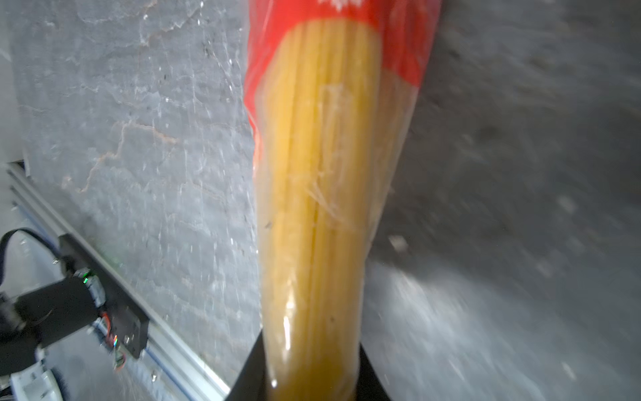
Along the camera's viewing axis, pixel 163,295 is 0.240 m out.
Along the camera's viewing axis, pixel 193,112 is 0.169 m out.
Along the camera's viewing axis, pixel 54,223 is 0.351 m out.
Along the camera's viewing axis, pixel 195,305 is 0.217 m out.
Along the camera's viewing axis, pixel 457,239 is 0.107 m out.
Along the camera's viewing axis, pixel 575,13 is 0.079 m out.
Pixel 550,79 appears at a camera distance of 0.084 m.
